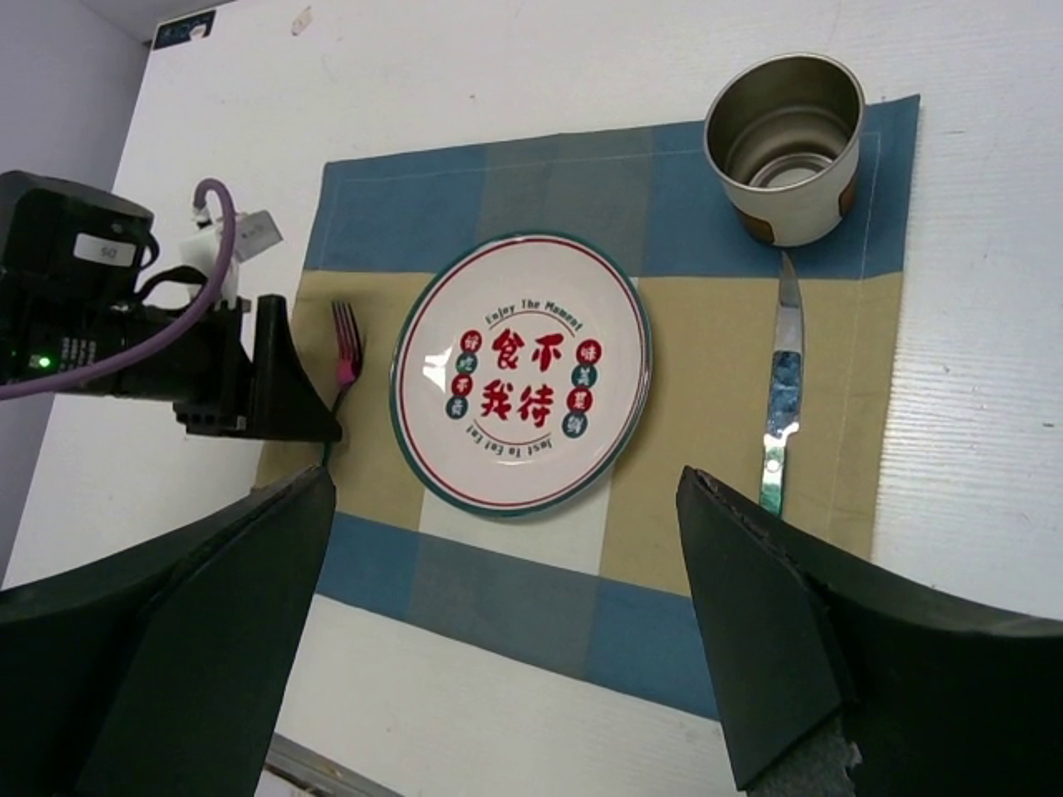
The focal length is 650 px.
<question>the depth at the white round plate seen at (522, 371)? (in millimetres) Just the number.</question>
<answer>458</answer>
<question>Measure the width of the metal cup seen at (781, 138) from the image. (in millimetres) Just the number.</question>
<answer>78</answer>
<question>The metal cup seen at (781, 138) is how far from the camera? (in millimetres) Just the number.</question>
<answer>388</answer>
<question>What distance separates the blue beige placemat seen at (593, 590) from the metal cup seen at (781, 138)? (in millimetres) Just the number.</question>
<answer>298</answer>
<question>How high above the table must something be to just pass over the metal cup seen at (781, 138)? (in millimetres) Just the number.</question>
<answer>81</answer>
